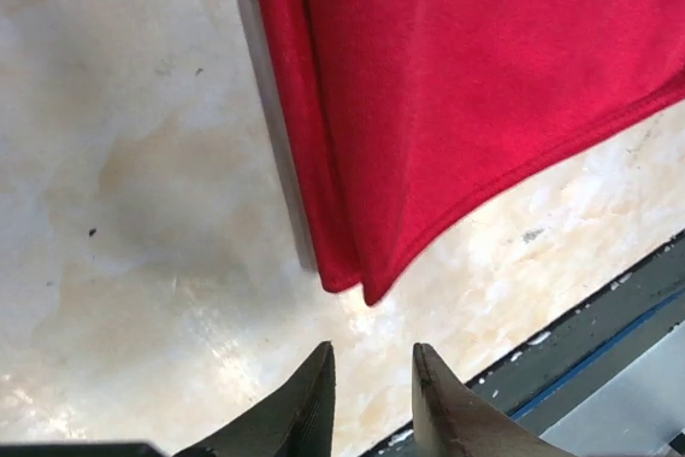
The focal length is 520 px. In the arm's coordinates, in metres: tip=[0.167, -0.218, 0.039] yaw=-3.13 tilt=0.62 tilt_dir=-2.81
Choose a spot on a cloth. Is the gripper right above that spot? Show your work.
Cloth: at (446, 93)
Going straight down, the gripper lands at: (322, 299)
Gap right in the image ≈ 0.039 m
Gap up in the image ≈ 0.061 m
Image right, in the arm's axes = (cos(yaw), sin(yaw)) = (cos(-3.13), sin(-3.13)) = (-1.000, -0.012)
Image up, in the arm's axes = (-sin(yaw), cos(yaw)) = (0.012, -1.000)
Move = gap right * image right + gap up * image up = 0.039 * (-1.000, -0.012) + 0.061 * (0.012, -1.000) = (-0.038, -0.061) m
New position = tip + move = (0.167, -0.218) + (-0.038, -0.061) = (0.129, -0.279) m
Distance to move = sqrt((-0.038)^2 + (-0.061)^2) = 0.072 m
Lined up (within 0.02 m)? 0.072 >= 0.02, so no
